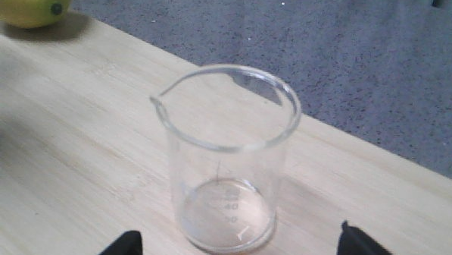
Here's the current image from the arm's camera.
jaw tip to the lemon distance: 23.6 centimetres
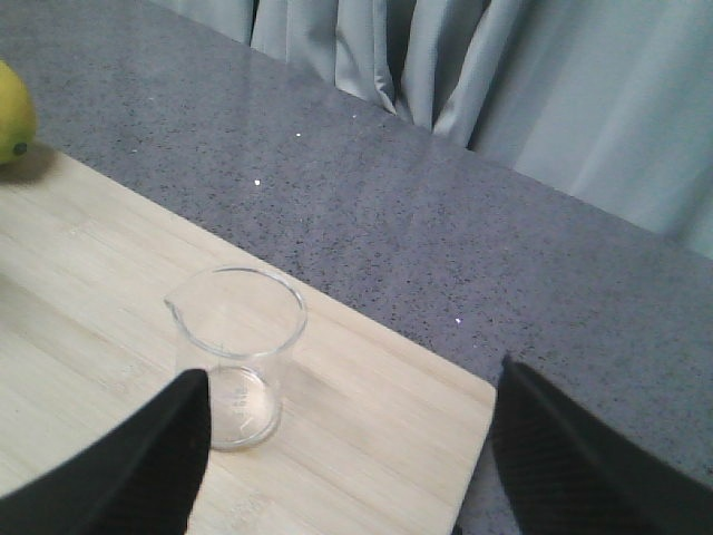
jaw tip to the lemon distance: 29.7 centimetres
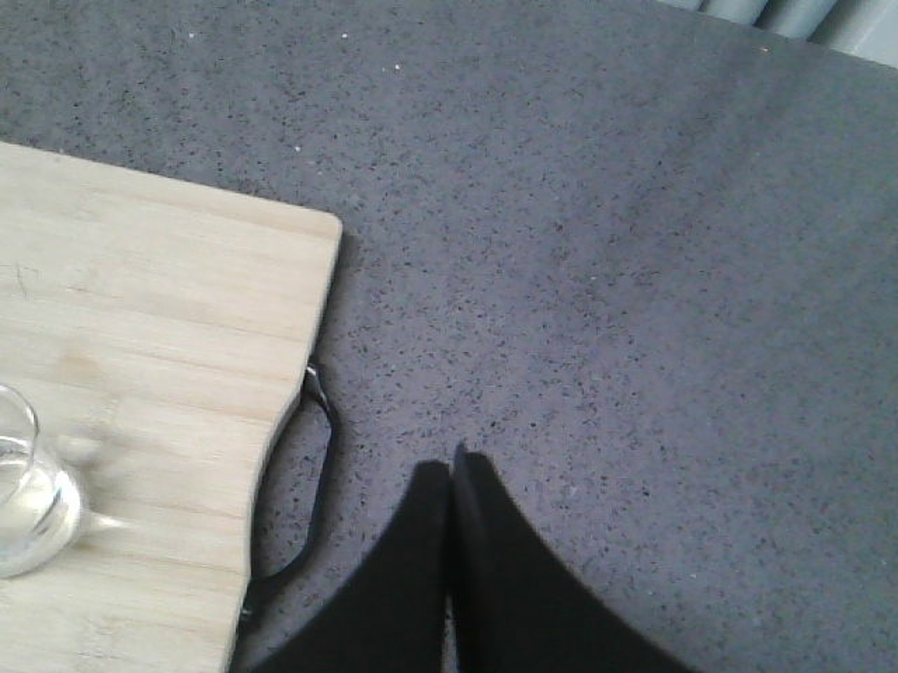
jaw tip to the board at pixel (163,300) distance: 23.2 centimetres
